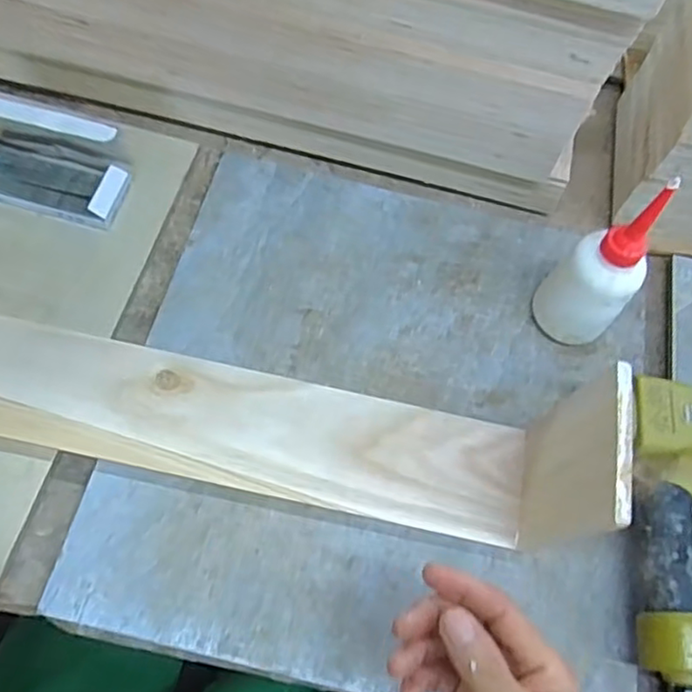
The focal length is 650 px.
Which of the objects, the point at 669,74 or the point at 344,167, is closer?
the point at 669,74

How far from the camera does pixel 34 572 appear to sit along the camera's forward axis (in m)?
0.45

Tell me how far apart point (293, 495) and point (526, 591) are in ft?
0.58

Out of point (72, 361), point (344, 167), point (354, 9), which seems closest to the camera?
point (354, 9)

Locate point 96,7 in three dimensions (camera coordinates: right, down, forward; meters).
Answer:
(-0.193, -0.263, 0.494)

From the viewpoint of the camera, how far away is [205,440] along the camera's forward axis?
18.80 inches

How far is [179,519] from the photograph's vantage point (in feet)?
1.52

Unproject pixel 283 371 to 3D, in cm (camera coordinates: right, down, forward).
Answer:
(-5.0, 2.0, 51.3)

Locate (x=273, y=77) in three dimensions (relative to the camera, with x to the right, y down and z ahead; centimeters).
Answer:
(-5.9, -21.9, 51.8)

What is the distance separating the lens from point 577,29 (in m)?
0.41

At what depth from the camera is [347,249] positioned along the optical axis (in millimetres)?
558

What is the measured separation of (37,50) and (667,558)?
63.5 cm

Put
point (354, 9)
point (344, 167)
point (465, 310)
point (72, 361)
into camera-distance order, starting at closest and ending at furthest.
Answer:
point (354, 9), point (72, 361), point (465, 310), point (344, 167)

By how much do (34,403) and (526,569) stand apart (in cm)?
37.5

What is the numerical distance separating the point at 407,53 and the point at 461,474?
30.7 centimetres

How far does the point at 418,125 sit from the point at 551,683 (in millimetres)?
400

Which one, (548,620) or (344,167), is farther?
(344,167)

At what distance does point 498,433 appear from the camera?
497 millimetres

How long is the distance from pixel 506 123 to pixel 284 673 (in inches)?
16.83

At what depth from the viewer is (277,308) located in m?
0.53

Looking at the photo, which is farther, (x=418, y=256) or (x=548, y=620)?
(x=418, y=256)

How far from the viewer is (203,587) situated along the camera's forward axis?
0.45m

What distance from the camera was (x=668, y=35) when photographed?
1.783 feet
